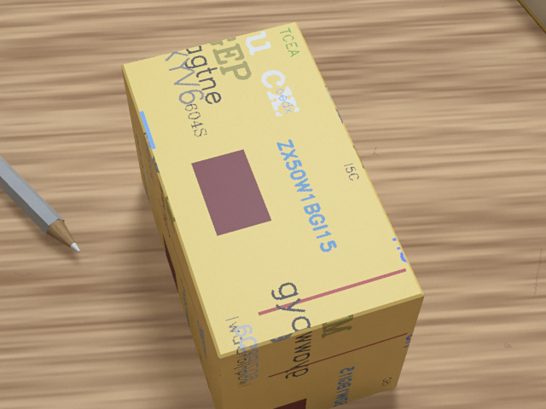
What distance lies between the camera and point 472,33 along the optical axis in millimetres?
453

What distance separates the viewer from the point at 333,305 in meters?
0.30

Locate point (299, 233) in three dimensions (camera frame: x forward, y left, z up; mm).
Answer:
(309, -8, -9)

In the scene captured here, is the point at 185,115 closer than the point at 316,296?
No

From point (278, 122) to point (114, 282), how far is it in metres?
0.10

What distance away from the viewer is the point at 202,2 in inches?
18.14

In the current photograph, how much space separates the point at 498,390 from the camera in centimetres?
36.1

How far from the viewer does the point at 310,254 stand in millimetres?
305

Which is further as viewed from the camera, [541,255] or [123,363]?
[541,255]

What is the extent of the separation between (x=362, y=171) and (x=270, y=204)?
0.03 metres

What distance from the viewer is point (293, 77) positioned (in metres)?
0.34

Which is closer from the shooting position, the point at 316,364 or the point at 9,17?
the point at 316,364

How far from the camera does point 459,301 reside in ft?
1.25

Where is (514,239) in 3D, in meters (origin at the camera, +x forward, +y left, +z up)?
(0.395, -0.096, -0.014)

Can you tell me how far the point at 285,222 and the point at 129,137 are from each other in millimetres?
131

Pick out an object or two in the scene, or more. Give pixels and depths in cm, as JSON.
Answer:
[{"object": "box", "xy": [270, 225], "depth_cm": 31.0}]

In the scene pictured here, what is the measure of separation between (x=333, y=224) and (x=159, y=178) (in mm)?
58

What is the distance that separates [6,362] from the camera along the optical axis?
14.34 inches
